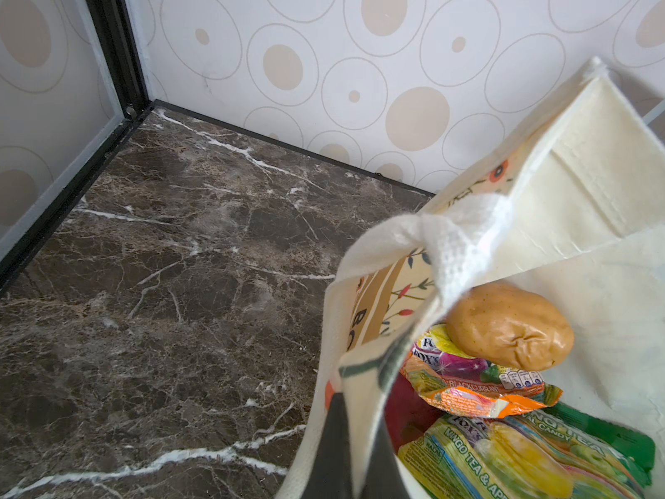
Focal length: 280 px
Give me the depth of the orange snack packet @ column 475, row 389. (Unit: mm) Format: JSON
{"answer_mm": 193}
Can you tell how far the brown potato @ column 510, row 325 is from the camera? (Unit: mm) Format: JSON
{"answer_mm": 199}
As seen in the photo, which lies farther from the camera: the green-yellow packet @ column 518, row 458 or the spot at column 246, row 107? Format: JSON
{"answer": "spot at column 246, row 107"}
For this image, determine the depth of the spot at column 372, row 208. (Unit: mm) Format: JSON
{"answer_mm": 458}
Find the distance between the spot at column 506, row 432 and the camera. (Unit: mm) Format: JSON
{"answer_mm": 193}
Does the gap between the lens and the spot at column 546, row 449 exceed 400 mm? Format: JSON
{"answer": false}
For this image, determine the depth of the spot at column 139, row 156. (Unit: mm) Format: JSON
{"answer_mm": 385}
